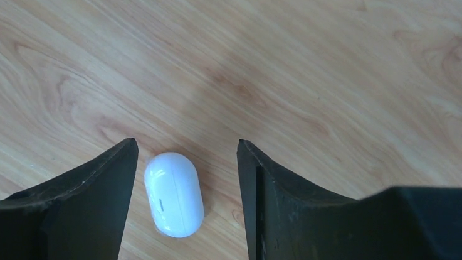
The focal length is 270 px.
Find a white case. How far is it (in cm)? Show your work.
Location: (173, 195)
Edge pixels: (165, 152), (183, 237)
Span in pixels = √((183 - 165)² + (237 - 152)²) = 87 px
Physical span ≈ 6.5 cm
Distance from the camera = focal length · physical span / span in pixels = 270 · 6.5 / 87 = 20.2 cm
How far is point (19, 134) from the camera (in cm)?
21.2
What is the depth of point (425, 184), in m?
0.21
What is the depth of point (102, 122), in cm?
20.7
